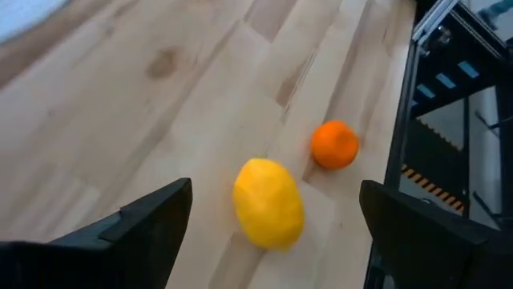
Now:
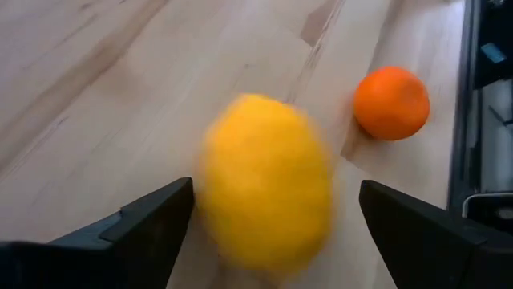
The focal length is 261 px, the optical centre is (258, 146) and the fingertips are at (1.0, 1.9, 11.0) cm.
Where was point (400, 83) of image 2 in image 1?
[337, 134]
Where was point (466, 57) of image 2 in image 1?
[405, 96]
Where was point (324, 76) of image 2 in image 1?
[292, 127]
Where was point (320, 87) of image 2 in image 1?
[289, 135]
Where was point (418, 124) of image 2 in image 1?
[349, 159]
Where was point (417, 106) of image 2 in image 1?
[347, 148]
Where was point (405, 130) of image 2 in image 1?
[341, 163]
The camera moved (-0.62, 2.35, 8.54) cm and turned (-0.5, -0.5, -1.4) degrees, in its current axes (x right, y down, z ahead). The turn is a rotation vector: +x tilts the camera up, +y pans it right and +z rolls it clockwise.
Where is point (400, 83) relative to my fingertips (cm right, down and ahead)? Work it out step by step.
Match in image 1: (337, 134)
Lens distortion: small
With the camera's turn undone = (337, 134) rotated by (0.5, 0.5, 1.4) degrees = (340, 134)
Shift in x = 340 - 400 = -60 px
Pixels from centre = 340 - 258 = 82 px
Depth = (focal length * move right - pixels from centre * move ahead) / shift = (261 * (-0.62) - 82 * 8.54) / (-60) = (-161.82 - 700.28) / (-60) = -862.1 / (-60) = 14.4 cm
Right of the camera = (x - centre x) * depth / focal length = (400 - 258) * 14.4 / 261 = 7.8 cm
Down from the camera = (y - centre y) * depth / focal length = (83 - 146) * 14.4 / 261 = -3.5 cm
From the fingertips = (right, down, depth) - fingertips = (7.8, -3.5, 14.4) - (1.0, 1.9, 11.0) = (6.8, -5.4, 3.4) cm
Would closing now pinch that exact spot? no
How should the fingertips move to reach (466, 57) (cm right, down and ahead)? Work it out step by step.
Match in image 1: (405, 96)
Lens distortion: small
With the camera's turn undone = (405, 96) rotated by (0.5, 0.5, 1.4) degrees = (409, 97)
Shift in x = 409 - 466 = -57 px
Pixels from centre = 409 - 258 = 151 px
Depth = (focal length * move right - pixels from centre * move ahead) / shift = (261 * (-0.62) - 151 * 8.54) / (-57) = (-161.82 - 1289.54) / (-57) = -1451.36 / (-57) = 25.5 cm
Right of the camera ~ 20.8 cm
Down from the camera ~ -8.8 cm
From the fingertips = (right, down, depth) - fingertips = (20.8, -8.8, 25.5) - (1.0, 1.9, 11.0) = (19.8, -10.7, 14.5) cm
Would closing now pinch that exact spot? no
